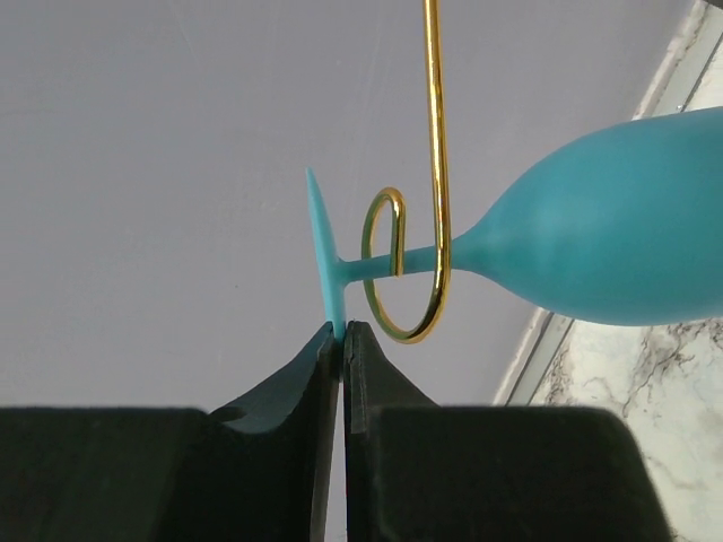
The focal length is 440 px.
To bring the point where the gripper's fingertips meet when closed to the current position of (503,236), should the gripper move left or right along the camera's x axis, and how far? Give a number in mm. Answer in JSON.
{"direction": "right", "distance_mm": 53}

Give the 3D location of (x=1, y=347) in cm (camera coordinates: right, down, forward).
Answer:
(-23.4, 4.5, 28.1)

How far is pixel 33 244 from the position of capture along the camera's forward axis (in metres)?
0.260

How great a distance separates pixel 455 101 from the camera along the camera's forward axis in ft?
1.027

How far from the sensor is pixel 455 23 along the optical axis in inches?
11.17

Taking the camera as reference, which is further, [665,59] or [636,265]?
[665,59]

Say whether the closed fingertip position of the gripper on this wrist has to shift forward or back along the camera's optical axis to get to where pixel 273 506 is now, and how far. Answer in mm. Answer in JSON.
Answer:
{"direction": "back", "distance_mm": 97}

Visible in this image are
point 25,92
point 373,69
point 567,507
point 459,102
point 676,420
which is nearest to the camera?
point 567,507

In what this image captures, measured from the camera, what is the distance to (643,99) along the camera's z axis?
1.199ft

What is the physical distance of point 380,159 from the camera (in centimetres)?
31.5

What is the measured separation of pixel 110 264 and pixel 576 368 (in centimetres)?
40.1

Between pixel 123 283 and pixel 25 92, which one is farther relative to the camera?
pixel 123 283

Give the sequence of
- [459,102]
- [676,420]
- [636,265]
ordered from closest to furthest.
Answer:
[636,265] < [459,102] < [676,420]

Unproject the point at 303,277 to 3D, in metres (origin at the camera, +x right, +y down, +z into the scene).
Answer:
(-0.048, 0.000, 0.343)

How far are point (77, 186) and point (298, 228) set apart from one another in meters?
0.137

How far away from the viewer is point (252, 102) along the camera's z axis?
0.266 m

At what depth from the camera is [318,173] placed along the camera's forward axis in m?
0.304

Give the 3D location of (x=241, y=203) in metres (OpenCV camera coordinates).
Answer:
(-0.083, -0.049, 0.295)

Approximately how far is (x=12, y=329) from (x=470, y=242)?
293 millimetres

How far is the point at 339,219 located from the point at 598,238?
21.7cm

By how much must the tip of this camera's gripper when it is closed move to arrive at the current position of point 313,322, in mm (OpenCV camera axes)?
(-36, 19, 220)

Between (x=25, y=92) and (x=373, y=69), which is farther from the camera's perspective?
(x=373, y=69)

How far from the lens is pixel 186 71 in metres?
0.246

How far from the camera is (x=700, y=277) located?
0.132 meters

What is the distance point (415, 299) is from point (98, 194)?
25.5cm

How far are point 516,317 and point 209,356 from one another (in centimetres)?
30.5

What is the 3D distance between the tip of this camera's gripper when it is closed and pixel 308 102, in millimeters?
184
